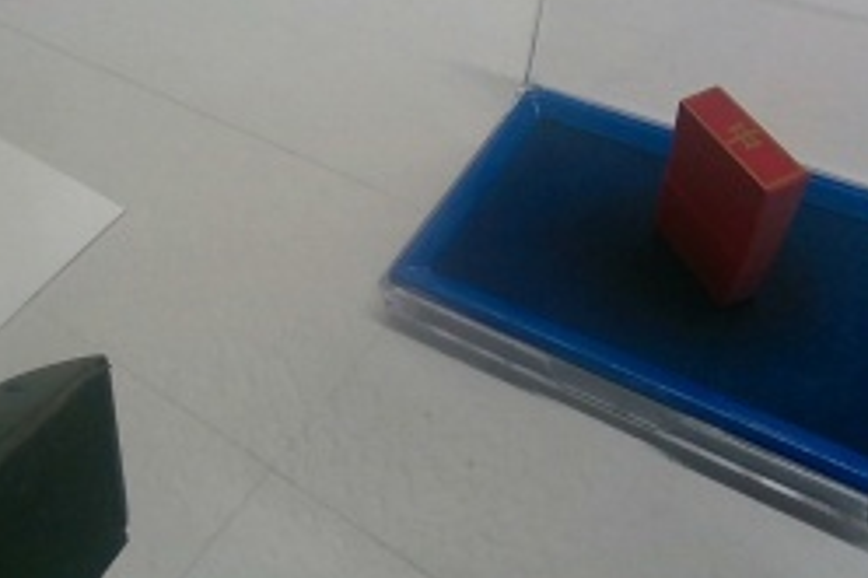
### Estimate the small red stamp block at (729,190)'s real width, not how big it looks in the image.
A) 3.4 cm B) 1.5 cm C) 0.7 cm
A

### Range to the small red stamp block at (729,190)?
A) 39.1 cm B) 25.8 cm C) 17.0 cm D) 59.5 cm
C

